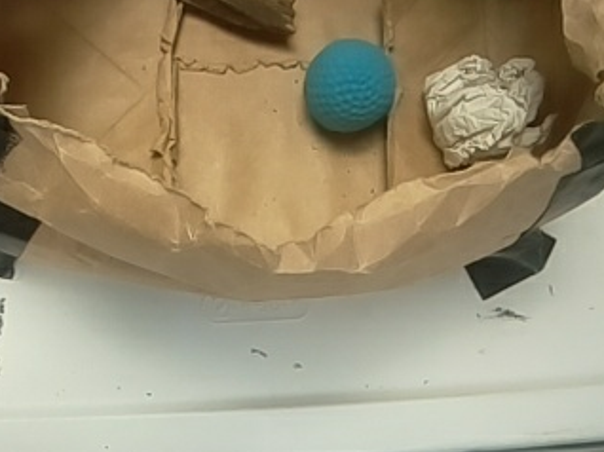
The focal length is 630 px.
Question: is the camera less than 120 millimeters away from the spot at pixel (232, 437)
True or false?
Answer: false

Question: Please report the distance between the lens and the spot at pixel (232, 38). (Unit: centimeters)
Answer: 31.7 centimeters

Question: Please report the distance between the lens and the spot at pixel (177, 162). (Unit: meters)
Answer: 0.300 meters

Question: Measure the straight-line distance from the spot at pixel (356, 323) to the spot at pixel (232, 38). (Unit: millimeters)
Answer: 151 millimeters

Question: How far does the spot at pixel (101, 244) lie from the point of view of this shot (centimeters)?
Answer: 17.8 centimeters

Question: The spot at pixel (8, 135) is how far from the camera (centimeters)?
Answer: 16.7 centimeters

